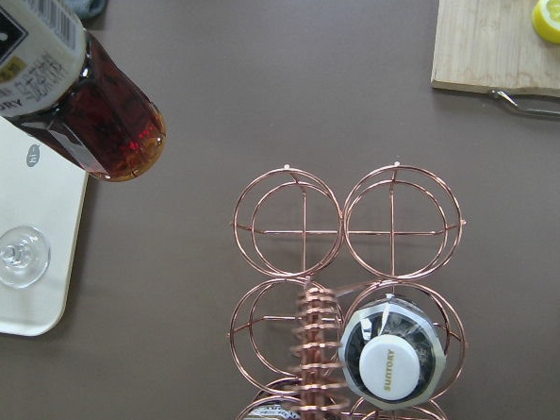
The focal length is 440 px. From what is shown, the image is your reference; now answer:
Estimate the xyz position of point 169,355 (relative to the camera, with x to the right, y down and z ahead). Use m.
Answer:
(-0.117, 0.153, 0.461)

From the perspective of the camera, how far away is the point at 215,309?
1.526 feet

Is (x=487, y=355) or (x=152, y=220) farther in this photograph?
(x=152, y=220)

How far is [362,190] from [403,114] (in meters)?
0.10

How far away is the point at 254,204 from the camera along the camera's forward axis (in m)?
0.48

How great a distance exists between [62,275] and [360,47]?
42.5 cm

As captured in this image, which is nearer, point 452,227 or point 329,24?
point 452,227

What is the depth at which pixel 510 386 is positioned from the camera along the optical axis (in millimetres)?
419

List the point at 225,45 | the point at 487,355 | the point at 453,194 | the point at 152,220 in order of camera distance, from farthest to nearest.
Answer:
the point at 225,45 > the point at 152,220 > the point at 453,194 > the point at 487,355

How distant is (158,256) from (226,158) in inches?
5.23

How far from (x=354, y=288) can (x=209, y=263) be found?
0.514 feet

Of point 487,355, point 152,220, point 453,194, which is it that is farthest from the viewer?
point 152,220

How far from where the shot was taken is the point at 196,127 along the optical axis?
0.51 m

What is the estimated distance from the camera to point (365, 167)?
0.48 metres

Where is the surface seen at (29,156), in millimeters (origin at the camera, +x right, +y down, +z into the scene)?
(-301, -65, 524)

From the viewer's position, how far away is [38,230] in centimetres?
50.3

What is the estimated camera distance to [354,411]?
0.43 m

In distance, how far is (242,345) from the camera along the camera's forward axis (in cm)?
45.4

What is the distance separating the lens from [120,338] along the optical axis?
470mm

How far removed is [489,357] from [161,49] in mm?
498

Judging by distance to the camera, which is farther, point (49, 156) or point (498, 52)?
point (49, 156)

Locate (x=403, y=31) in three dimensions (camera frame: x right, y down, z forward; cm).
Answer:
(14.2, -20.4, 50.4)

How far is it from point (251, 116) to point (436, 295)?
0.28 m
